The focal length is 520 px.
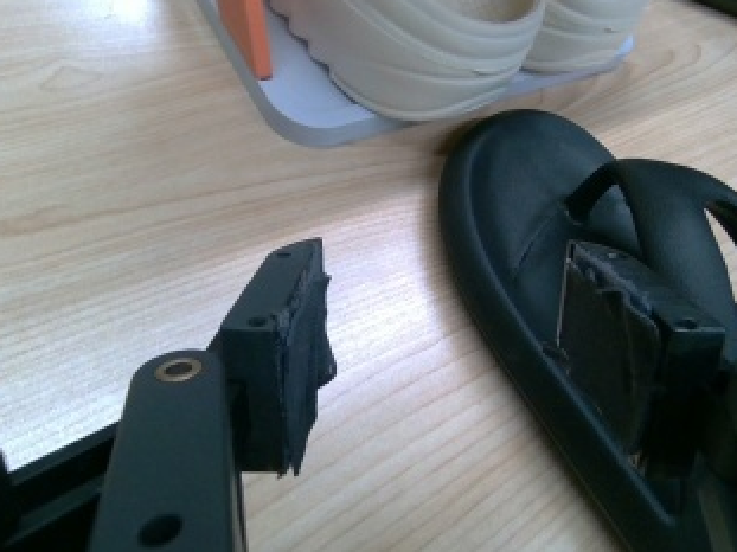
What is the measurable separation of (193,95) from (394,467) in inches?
6.48

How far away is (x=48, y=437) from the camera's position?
0.483ft

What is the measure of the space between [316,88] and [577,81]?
0.16 meters

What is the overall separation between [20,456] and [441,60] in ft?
0.60

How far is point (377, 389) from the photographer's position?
0.18 meters

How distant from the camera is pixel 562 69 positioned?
25.5 centimetres

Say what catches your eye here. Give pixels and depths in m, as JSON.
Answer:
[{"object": "grey rack", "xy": [306, 100], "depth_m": 0.214}, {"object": "black sandal", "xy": [520, 202], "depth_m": 0.213}, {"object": "bench", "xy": [69, 167], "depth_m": 0.185}]

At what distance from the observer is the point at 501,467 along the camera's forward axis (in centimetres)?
17.8

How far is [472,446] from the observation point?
17.8 centimetres

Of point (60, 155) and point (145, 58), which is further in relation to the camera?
point (145, 58)

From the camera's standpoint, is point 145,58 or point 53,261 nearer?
point 53,261

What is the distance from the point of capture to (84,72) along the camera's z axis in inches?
8.04

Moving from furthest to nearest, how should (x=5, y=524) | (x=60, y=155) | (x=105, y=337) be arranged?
1. (x=60, y=155)
2. (x=105, y=337)
3. (x=5, y=524)

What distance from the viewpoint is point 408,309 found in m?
0.20

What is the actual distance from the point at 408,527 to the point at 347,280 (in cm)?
8.6

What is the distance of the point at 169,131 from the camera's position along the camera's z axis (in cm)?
20.3

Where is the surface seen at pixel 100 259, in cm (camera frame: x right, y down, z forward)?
(-8.8, -0.5, 17.3)

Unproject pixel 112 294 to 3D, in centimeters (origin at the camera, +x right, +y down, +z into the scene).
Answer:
(-8.2, 0.6, 16.9)
